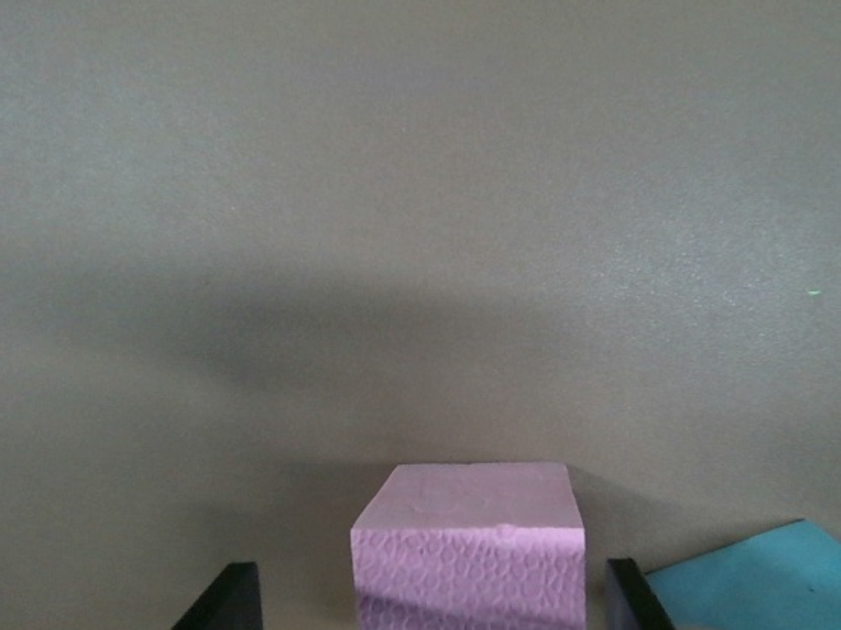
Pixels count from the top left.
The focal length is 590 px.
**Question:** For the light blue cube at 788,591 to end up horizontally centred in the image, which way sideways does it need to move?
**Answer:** left

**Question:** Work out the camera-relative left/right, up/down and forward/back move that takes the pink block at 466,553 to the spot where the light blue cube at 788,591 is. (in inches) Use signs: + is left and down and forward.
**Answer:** [-3.8, 0.9, 1.2]

